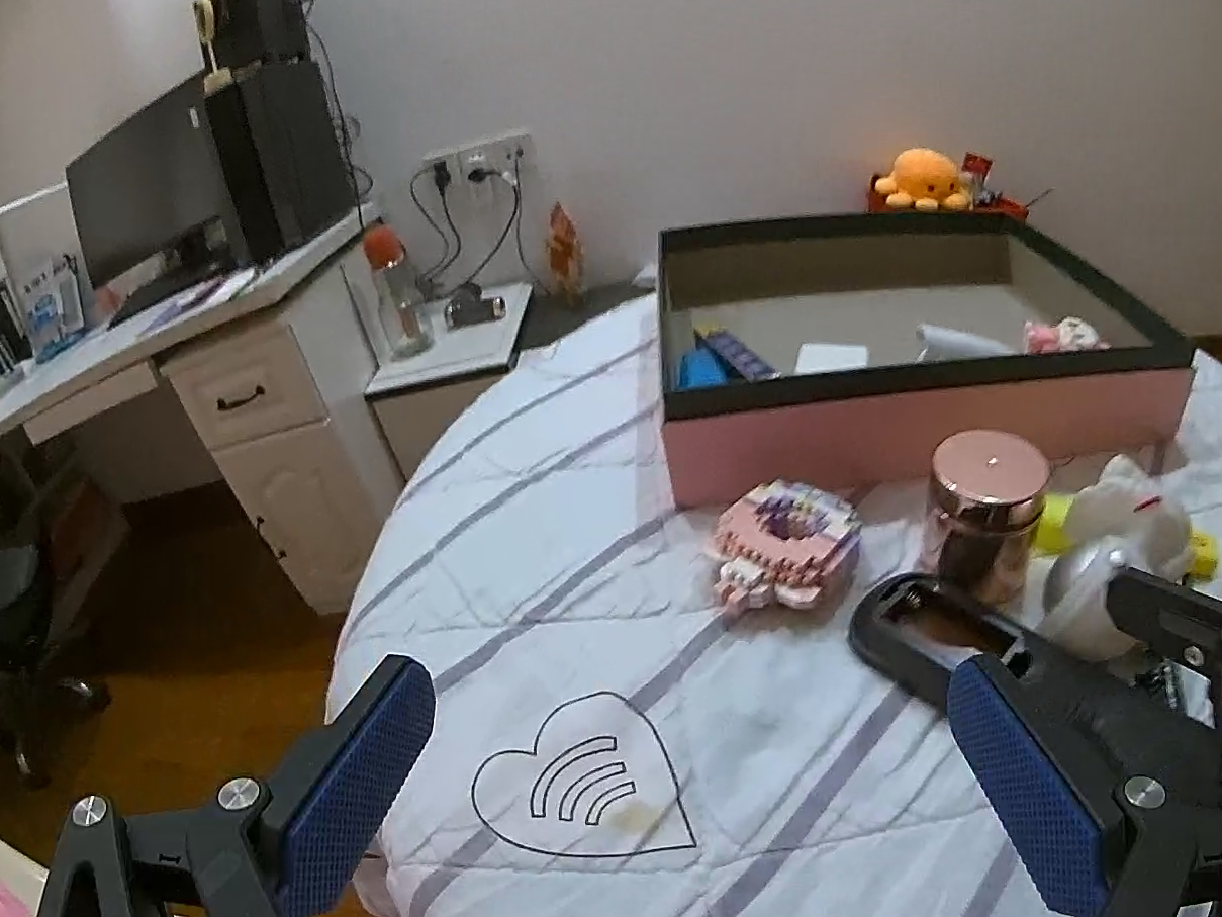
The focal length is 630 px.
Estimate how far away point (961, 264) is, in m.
0.43
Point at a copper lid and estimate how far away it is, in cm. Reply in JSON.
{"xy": [990, 478], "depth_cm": 19.7}
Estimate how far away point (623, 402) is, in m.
0.35
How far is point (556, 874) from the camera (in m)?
0.15
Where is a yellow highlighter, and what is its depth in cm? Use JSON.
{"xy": [1203, 547], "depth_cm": 19.8}
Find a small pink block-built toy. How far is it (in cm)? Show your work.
Location: (787, 542)
Edges: (707, 549), (857, 540)
Size in the image = √((857 − 707)² + (549 − 540)²) = 150 px
Real size ≈ 5.6 cm
Depth = focal length × real size / size in the image = 630 × 5.6 / 150 = 23.5 cm
